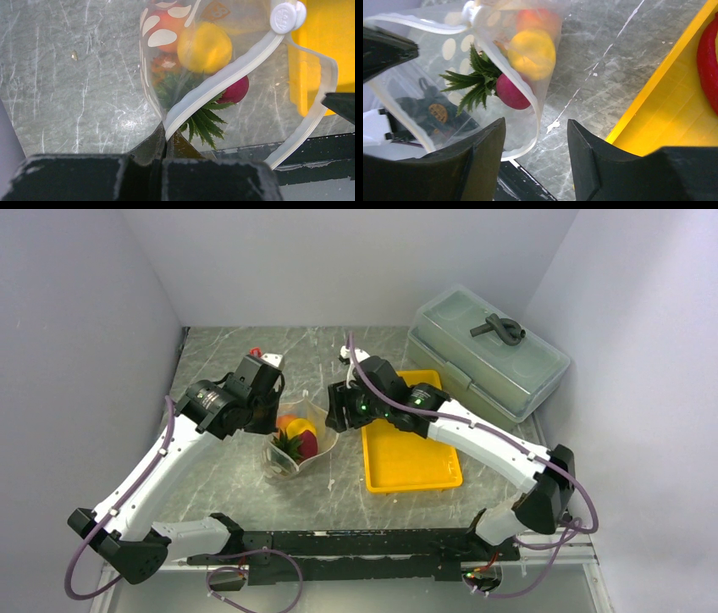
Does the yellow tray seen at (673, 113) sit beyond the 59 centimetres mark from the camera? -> no
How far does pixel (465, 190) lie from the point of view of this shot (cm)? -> about 7.2 centimetres
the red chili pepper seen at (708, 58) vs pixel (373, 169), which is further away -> the red chili pepper seen at (708, 58)
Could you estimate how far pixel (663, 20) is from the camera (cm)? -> about 30.2 centimetres
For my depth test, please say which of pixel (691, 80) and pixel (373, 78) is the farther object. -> pixel (691, 80)
